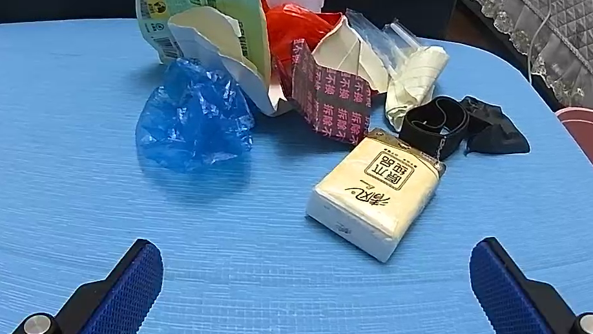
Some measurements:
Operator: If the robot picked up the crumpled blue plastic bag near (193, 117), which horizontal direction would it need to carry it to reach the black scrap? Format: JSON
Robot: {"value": "right"}
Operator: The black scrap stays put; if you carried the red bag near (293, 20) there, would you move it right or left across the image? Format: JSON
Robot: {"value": "right"}
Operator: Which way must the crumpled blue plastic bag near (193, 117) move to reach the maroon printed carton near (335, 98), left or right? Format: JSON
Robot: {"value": "right"}
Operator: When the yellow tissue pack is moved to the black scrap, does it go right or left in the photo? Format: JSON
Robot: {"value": "right"}
